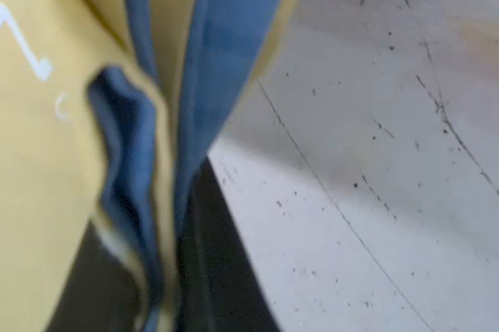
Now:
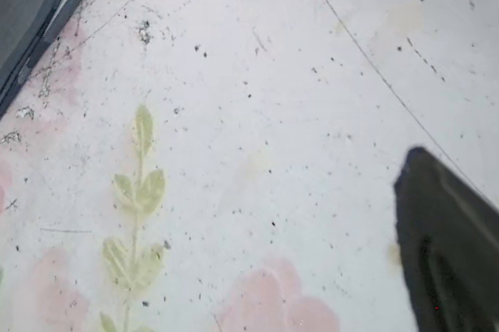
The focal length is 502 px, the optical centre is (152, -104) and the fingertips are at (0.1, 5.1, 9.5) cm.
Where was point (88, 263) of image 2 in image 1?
out of view
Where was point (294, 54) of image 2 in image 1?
[260, 186]
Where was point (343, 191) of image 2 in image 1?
[309, 327]
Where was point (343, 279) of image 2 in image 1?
out of view
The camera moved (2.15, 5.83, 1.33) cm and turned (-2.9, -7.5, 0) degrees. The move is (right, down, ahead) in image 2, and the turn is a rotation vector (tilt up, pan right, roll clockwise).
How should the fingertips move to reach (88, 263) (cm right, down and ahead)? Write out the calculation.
Same point in image 1: out of view, so can't triangulate
Depth by eye ≈ 28.9 cm
Right of the camera ≈ -3.7 cm
Down from the camera ≈ 19.8 cm
From the fingertips = (right, down, depth) - fingertips = (-3.7, 19.8, 28.9) - (0.1, 5.1, 9.5) = (-3.8, 14.7, 19.4) cm
Between the fingers? no
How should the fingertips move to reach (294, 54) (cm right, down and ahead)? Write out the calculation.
Same point in image 1: (260, 186)
Lens distortion: small, but non-square pixels can throw off triangulation
Depth by eye ≈ 26.0 cm
Right of the camera ≈ 7.4 cm
Down from the camera ≈ 7.7 cm
From the fingertips = (right, down, depth) - fingertips = (7.4, 7.7, 26.0) - (0.1, 5.1, 9.5) = (7.3, 2.6, 16.5) cm
Between the fingers? no
